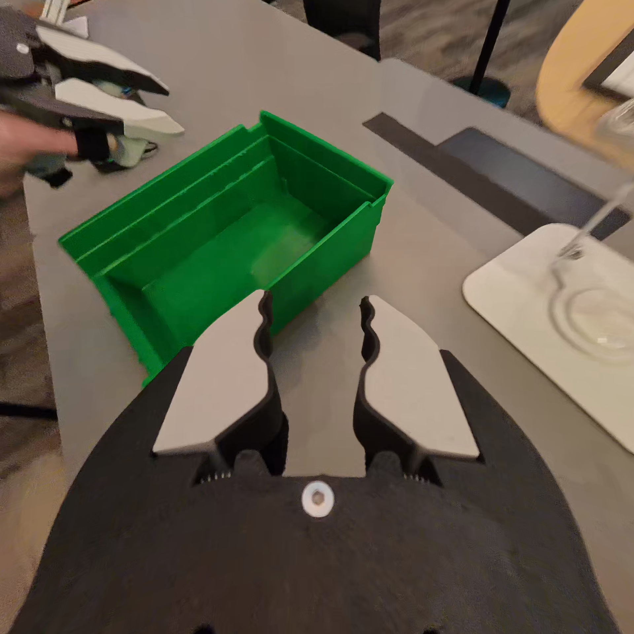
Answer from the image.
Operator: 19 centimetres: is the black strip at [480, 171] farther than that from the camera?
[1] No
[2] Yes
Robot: 2
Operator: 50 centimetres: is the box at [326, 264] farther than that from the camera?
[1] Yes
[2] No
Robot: 2
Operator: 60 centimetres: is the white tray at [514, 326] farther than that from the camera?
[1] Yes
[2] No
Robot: 2
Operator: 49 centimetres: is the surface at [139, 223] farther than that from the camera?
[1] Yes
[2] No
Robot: 2
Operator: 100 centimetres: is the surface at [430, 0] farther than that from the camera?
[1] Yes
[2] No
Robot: 1
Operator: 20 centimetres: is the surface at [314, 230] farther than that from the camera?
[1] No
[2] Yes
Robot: 2
